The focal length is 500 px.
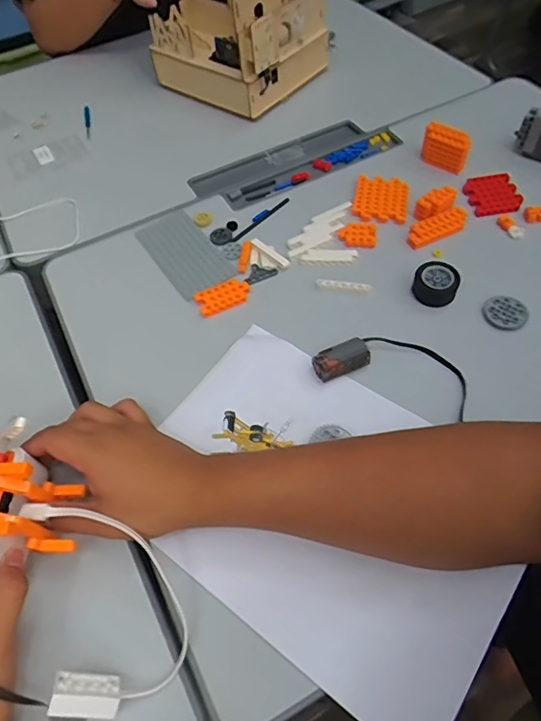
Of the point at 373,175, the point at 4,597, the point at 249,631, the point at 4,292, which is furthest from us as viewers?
the point at 373,175

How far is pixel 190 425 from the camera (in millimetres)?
439

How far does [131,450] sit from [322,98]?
2.325 ft

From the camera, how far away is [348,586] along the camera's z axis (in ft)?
1.18

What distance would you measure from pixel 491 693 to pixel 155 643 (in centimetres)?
70.3

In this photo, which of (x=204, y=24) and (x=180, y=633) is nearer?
(x=180, y=633)

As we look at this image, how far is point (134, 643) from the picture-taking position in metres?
0.35

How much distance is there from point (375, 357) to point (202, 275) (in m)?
0.21

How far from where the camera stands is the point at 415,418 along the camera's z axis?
433 mm

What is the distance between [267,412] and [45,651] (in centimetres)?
23.8

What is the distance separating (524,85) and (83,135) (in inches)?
23.92

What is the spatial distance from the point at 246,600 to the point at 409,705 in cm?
12.5

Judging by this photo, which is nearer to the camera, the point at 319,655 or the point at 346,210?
the point at 319,655

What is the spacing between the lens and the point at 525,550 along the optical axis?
0.32 meters

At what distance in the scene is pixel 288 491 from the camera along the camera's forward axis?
34.1 centimetres

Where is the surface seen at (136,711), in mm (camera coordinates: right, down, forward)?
(-88, 230, 329)

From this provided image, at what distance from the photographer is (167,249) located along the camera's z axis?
56.2 cm

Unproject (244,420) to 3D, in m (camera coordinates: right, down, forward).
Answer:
(-0.023, 0.052, 0.439)

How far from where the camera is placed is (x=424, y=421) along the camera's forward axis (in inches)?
16.98

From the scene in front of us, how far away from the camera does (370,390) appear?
44.9 centimetres

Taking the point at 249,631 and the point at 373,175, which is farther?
the point at 373,175

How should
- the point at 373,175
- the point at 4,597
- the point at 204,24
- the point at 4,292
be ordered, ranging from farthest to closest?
the point at 204,24 → the point at 373,175 → the point at 4,292 → the point at 4,597

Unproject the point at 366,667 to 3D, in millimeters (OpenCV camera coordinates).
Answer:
(65, 207, 339)
